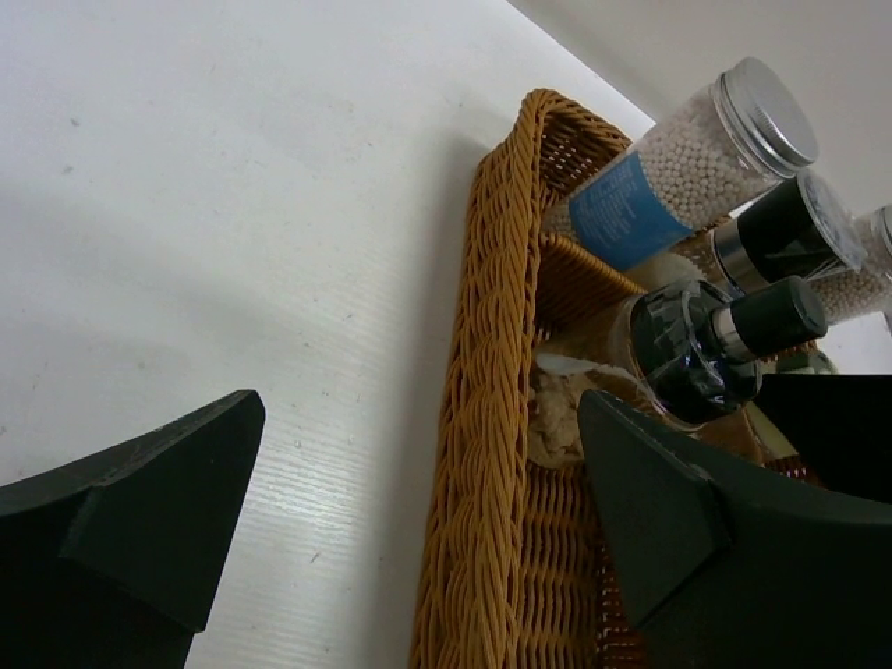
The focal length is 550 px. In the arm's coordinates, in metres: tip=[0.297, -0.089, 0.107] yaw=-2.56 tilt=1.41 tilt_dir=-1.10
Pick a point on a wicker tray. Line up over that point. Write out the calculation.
Wicker tray: pixel (544, 612)
Where the gripper would land: (291, 478)
Offset right in the image: about 0.129 m
Offset up in the image: about -0.046 m
Image right, in the arm's axes = (cos(yaw), sin(yaw)) = (cos(-2.56), sin(-2.56)) = (-0.836, -0.549)
Image up, in the arm's axes = (-sin(yaw), cos(yaw)) = (0.549, -0.836)
Move = offset right * image right + offset up * image up = 0.129 * (-0.836, -0.549) + (-0.046) * (0.549, -0.836) = (-0.133, -0.032) m
Target = tip + move = (0.297, -0.089) + (-0.133, -0.032) = (0.164, -0.121) m
Distance to move = sqrt((-0.133)^2 + (-0.032)^2) = 0.137 m
Already lined up (within 0.02 m)? 0.137 >= 0.02, so no
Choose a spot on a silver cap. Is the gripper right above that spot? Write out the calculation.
Silver cap: pixel (767, 117)
Where the gripper would land: (291, 478)
Offset right in the image: about 0.132 m
Offset up in the image: about 0.138 m
Image right, in the arm's axes = (cos(yaw), sin(yaw)) = (cos(-2.56), sin(-2.56)) = (-0.836, -0.549)
Image up, in the arm's axes = (-sin(yaw), cos(yaw)) = (0.549, -0.836)
Move = offset right * image right + offset up * image up = 0.132 * (-0.836, -0.549) + 0.138 * (0.549, -0.836) = (-0.035, -0.188) m
Target = tip + move = (0.297, -0.089) + (-0.035, -0.188) = (0.262, -0.277) m
Distance to move = sqrt((-0.035)^2 + (-0.188)^2) = 0.191 m
Lined up (within 0.02 m)? 0.191 >= 0.02, so no
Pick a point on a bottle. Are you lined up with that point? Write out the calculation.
Bottle: pixel (739, 138)
Where the gripper would land: (291, 478)
Offset right in the image: about 0.131 m
Offset up in the image: about 0.137 m
Image right, in the arm's axes = (cos(yaw), sin(yaw)) = (cos(-2.56), sin(-2.56)) = (-0.836, -0.549)
Image up, in the arm's axes = (-sin(yaw), cos(yaw)) = (0.549, -0.836)
Move = offset right * image right + offset up * image up = 0.131 * (-0.836, -0.549) + 0.137 * (0.549, -0.836) = (-0.034, -0.186) m
Target = tip + move = (0.297, -0.089) + (-0.034, -0.186) = (0.263, -0.275) m
Distance to move = sqrt((-0.034)^2 + (-0.186)^2) = 0.189 m
Lined up (within 0.02 m)? 0.189 >= 0.02, so no
